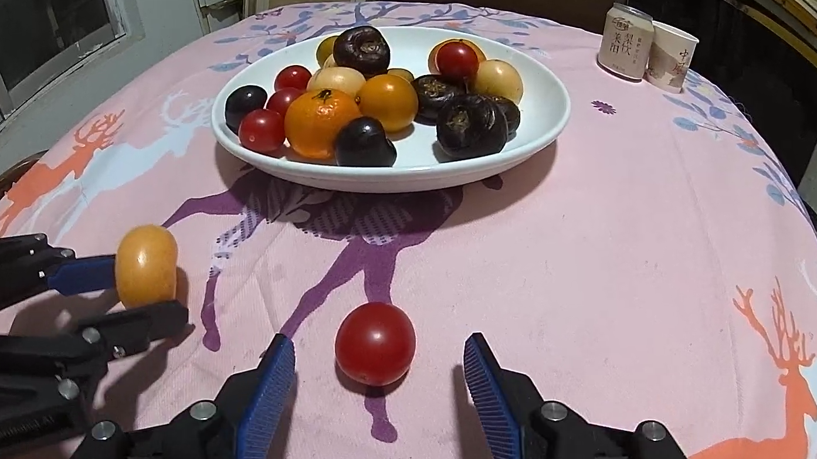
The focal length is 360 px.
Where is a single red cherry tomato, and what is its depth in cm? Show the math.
Pixel: (376, 344)
Edges: (358, 383), (392, 305)
Apparent size = sqrt((392 - 358)^2 + (383 - 305)^2) = 85 px
Actual size: about 3.1 cm
Distance from the camera = focal length * actual size / apparent size = 360 * 3.1 / 85 = 13.1 cm
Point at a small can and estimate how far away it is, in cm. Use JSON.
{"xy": [628, 41], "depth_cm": 29.9}
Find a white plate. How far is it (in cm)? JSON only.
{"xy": [543, 108], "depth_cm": 22.3}
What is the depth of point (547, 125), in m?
0.20
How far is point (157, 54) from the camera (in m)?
1.07
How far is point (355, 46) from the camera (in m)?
0.23
